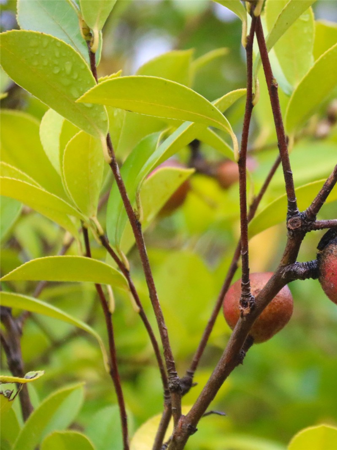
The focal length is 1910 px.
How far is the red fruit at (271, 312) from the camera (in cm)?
69.2
